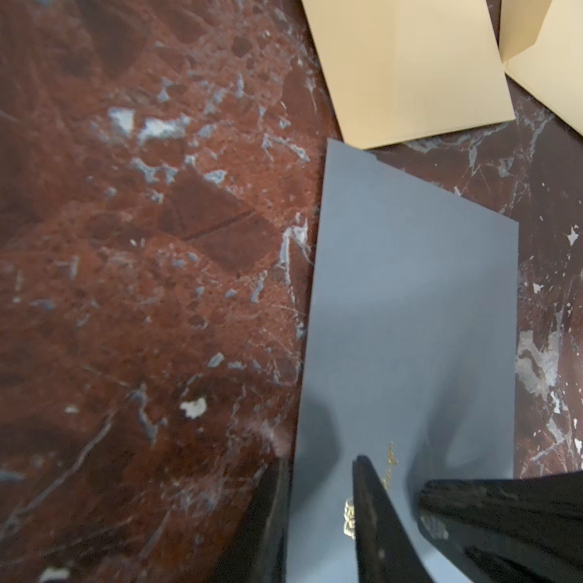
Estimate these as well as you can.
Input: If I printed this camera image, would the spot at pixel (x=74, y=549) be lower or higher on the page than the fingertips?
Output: lower
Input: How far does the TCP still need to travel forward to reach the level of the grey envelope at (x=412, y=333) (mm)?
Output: about 44 millimetres
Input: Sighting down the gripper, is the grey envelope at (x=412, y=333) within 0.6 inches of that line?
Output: no
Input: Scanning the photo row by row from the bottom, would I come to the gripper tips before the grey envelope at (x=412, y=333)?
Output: yes
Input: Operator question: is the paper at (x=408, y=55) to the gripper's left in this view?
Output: no
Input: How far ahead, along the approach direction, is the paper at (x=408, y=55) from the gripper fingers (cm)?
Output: about 9.8 centimetres
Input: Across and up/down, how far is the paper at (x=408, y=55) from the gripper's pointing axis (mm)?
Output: 36 millimetres to the right, 108 millimetres up
